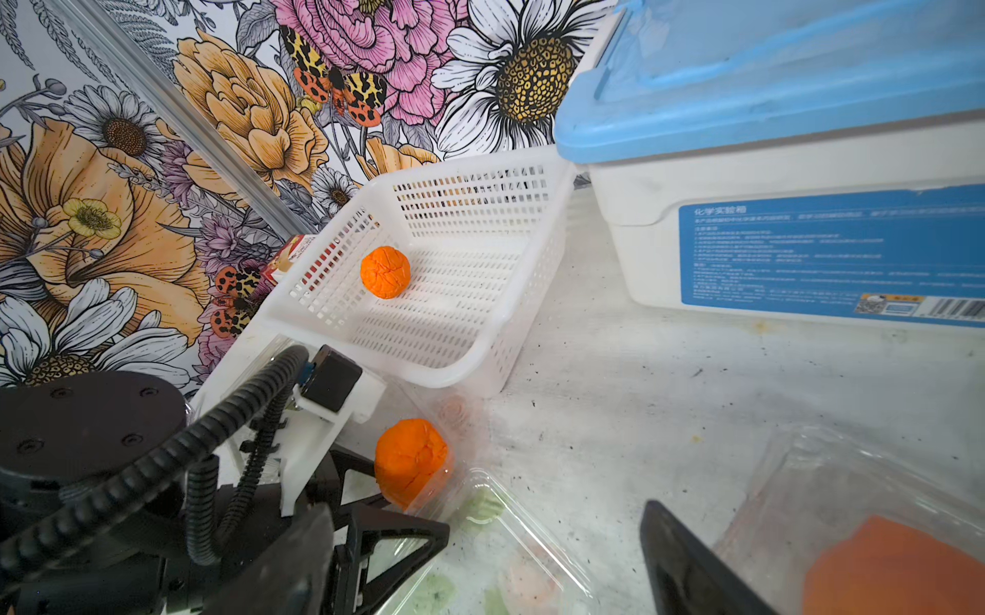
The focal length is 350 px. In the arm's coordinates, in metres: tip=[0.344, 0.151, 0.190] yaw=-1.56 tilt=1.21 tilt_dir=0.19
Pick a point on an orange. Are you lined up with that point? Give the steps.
Orange: at (385, 272)
Spot straight below the gripper: (606, 588)
Offset right in the picture: about -0.214 m
Offset up in the picture: about 0.323 m
Picture right, in the arm's axes = (cos(yaw), sin(yaw)) = (cos(-1.56), sin(-1.56)) = (0.011, -1.000)
Picture up, in the arm's axes = (-sin(yaw), cos(yaw)) = (1.000, 0.011)
Move = offset right * picture right + offset up * picture up = -0.214 * (0.011, -1.000) + 0.323 * (1.000, 0.011) = (0.321, 0.218) m
New position = tip + move = (0.344, 0.151) + (0.321, 0.218) = (0.665, 0.369) m
Length of the move = sqrt(0.321^2 + 0.218^2) = 0.388 m
Lined up (within 0.02 m)? 0.388 >= 0.02, so no
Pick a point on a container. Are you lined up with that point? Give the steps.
Container: at (774, 133)
Spot straight below the gripper: (606, 588)
Offset right in the picture: about 0.136 m
Offset up in the picture: about 0.144 m
Picture right, in the arm's axes = (cos(yaw), sin(yaw)) = (cos(-1.56), sin(-1.56)) = (0.011, -1.000)
Picture up, in the arm's axes = (-sin(yaw), cos(yaw)) = (1.000, 0.011)
Move = offset right * picture right + offset up * picture up = 0.136 * (0.011, -1.000) + 0.144 * (1.000, 0.011) = (0.145, -0.134) m
New position = tip + move = (0.344, 0.151) + (0.145, -0.134) = (0.489, 0.017) m
Length of the move = sqrt(0.145^2 + (-0.134)^2) = 0.197 m
Lined up (within 0.02 m)? 0.197 >= 0.02, so no
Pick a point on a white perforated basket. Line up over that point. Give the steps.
White perforated basket: at (473, 214)
Spot straight below the gripper: (606, 588)
Offset right in the picture: about -0.087 m
Offset up in the picture: about 0.385 m
Picture right, in the arm's axes = (cos(yaw), sin(yaw)) = (cos(-1.56), sin(-1.56)) = (0.011, -1.000)
Picture up, in the arm's axes = (-sin(yaw), cos(yaw)) = (1.000, 0.011)
Move = offset right * picture right + offset up * picture up = -0.087 * (0.011, -1.000) + 0.385 * (1.000, 0.011) = (0.384, 0.091) m
New position = tip + move = (0.344, 0.151) + (0.384, 0.091) = (0.728, 0.242) m
Length of the move = sqrt(0.384^2 + 0.091^2) = 0.395 m
Already lined up (within 0.02 m)? 0.395 >= 0.02, so no
